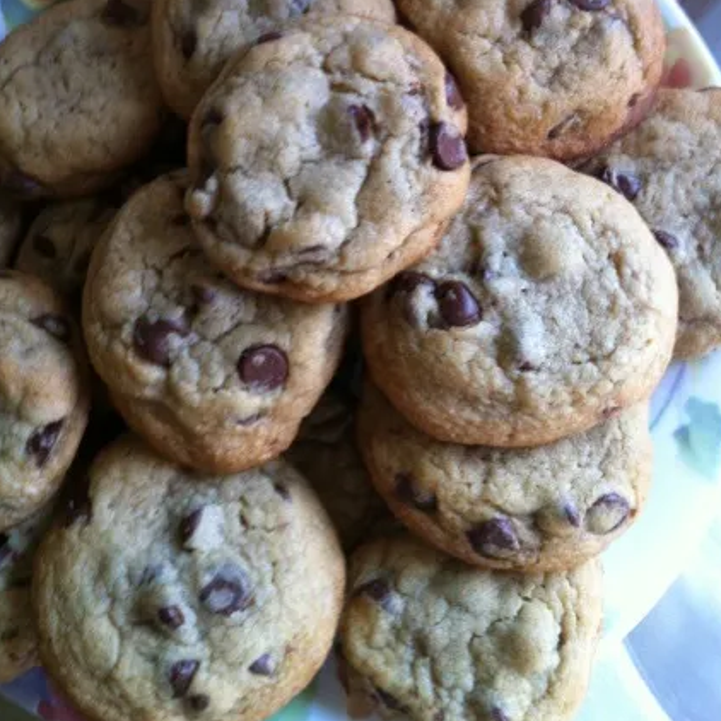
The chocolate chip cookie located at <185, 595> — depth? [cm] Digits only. 44.2
